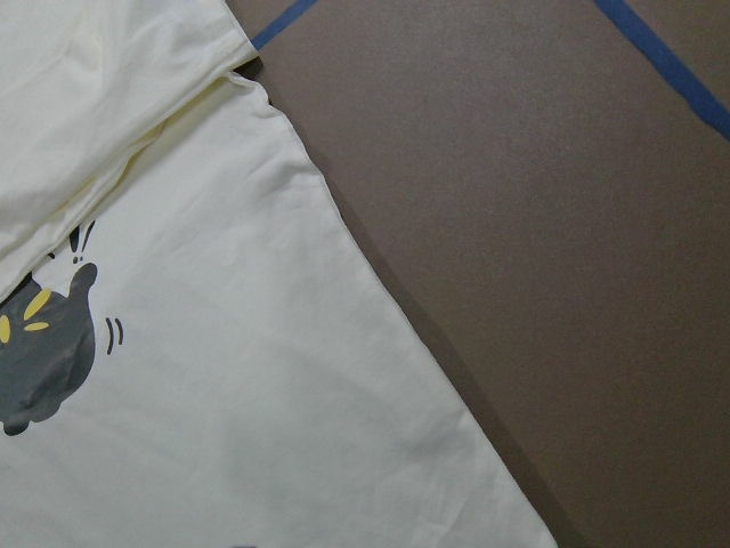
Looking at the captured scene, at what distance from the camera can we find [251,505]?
26.4 centimetres

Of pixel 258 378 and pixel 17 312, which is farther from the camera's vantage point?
pixel 17 312

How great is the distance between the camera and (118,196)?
1.110 feet

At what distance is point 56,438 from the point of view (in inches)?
12.53

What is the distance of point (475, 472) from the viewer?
228 millimetres

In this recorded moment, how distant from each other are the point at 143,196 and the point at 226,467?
0.172m

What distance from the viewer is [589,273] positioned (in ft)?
0.750

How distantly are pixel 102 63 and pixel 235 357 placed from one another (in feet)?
0.802

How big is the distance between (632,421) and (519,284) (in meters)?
0.071

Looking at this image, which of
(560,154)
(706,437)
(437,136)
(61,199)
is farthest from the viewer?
(61,199)

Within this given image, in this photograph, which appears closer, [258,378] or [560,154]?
[560,154]

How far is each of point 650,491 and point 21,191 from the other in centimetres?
41.2

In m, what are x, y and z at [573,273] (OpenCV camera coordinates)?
(0.091, 0.000, 0.231)

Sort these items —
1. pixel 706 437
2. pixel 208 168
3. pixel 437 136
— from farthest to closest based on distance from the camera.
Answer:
pixel 208 168
pixel 437 136
pixel 706 437

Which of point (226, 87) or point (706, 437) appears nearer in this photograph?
point (706, 437)

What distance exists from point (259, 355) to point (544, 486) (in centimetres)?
15.0

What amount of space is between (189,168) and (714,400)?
29.2 centimetres

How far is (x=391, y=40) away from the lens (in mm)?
288

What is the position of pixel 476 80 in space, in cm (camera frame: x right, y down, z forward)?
(5.5, -9.6, 26.5)

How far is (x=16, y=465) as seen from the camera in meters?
0.326

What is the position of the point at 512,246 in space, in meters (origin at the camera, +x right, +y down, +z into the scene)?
(0.067, -0.012, 0.243)

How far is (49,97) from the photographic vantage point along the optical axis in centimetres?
38.7

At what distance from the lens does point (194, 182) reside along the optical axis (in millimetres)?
318
